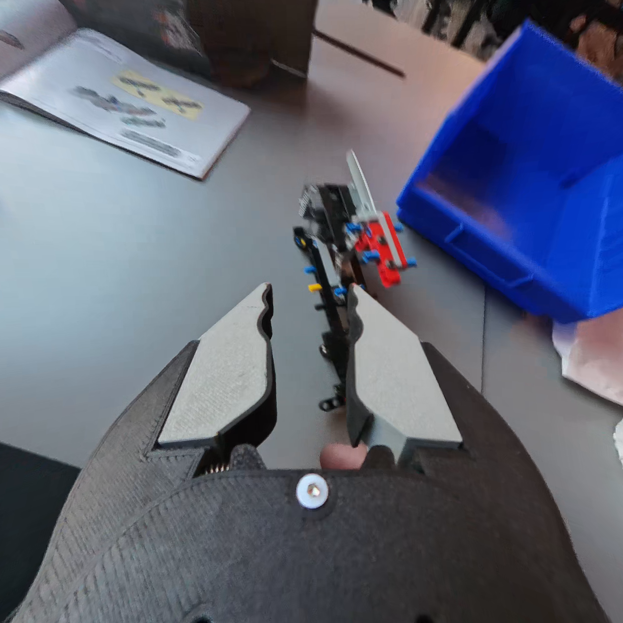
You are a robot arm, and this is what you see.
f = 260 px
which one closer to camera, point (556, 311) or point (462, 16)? Point (556, 311)
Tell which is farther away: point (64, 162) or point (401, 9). Point (401, 9)
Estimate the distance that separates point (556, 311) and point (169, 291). 347 mm
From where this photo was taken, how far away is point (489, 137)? 392 mm
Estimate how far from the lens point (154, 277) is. 210 mm
